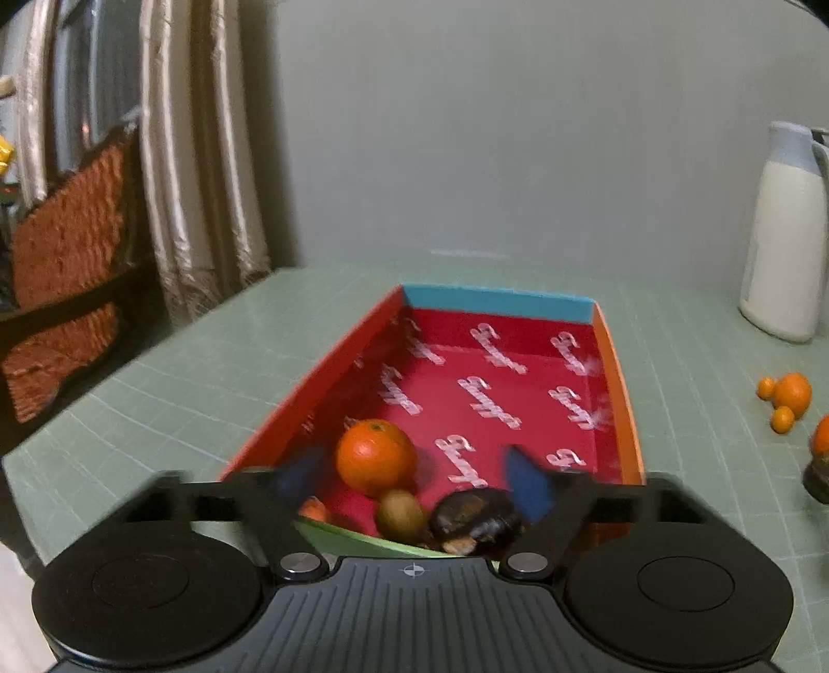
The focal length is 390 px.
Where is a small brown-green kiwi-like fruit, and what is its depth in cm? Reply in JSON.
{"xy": [402, 513], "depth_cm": 16.1}
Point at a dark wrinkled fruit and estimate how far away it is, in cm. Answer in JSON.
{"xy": [477, 521], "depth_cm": 14.9}
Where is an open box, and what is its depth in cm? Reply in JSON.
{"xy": [498, 394], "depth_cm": 28.1}
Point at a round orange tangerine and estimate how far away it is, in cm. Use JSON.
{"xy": [376, 456], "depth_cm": 18.9}
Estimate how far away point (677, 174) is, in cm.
39.2
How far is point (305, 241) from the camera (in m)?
0.665
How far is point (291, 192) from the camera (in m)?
0.628
